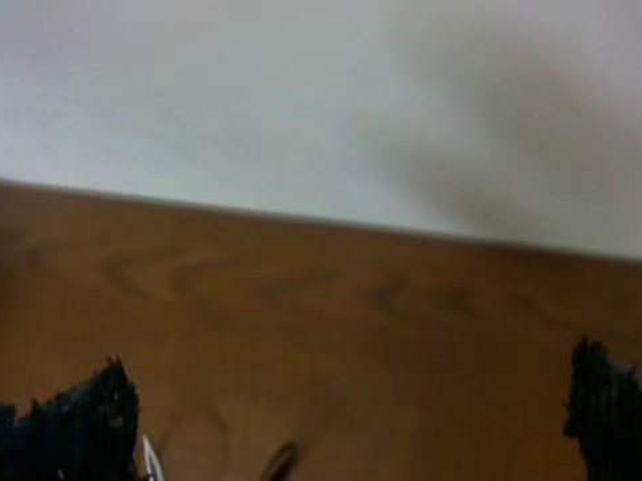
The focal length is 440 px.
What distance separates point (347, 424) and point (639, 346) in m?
0.326

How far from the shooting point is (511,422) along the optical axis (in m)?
0.430

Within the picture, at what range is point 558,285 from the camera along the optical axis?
487 millimetres

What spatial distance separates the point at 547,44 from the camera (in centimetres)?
28.8

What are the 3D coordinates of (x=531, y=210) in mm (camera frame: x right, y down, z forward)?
(237, -34, 474)

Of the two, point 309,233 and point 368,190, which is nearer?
point 368,190

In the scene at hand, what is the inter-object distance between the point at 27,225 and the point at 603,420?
0.688 meters

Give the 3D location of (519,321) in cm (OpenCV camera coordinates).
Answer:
(22.3, 9.1, 47.4)

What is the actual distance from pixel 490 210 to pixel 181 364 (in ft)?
1.281

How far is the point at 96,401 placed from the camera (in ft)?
0.282

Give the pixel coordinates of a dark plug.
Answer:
[280,464]

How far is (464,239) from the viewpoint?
1.719ft

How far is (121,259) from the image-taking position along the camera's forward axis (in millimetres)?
559

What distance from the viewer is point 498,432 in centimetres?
42.8

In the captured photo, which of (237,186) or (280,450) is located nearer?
(280,450)

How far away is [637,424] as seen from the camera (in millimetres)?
67

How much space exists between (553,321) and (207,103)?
16.86 inches

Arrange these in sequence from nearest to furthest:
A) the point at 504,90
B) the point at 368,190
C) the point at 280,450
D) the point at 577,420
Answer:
the point at 577,420, the point at 504,90, the point at 280,450, the point at 368,190
